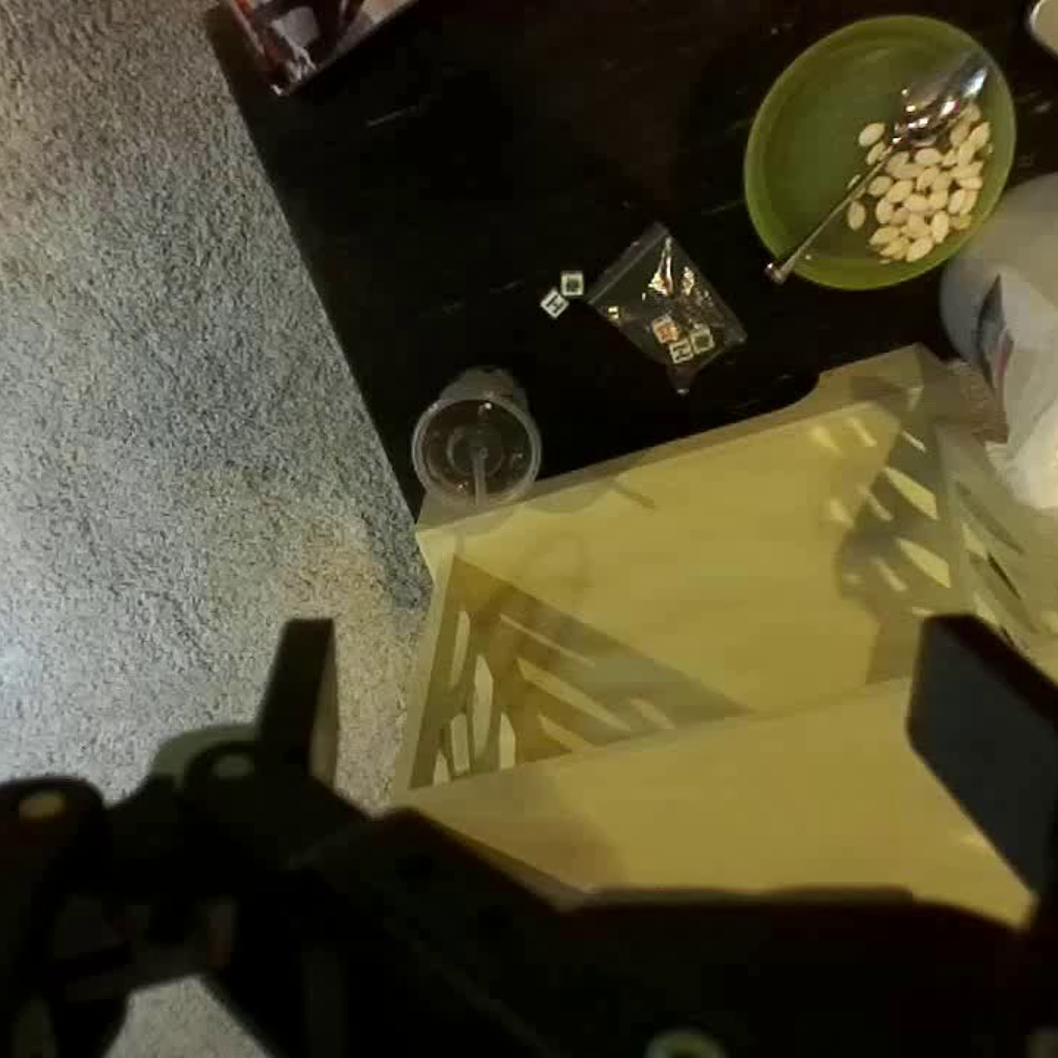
Does the small plastic bag seen at column 672, row 309 stretch wider than 10 centimetres? (Y/N)
N.
Give me the depth of the small plastic bag seen at column 672, row 309. Reply in plain English.
Close to 85.3 centimetres.
The small plastic bag seen at column 672, row 309: how long? Reply in plain English.
Estimated 11.4 centimetres.
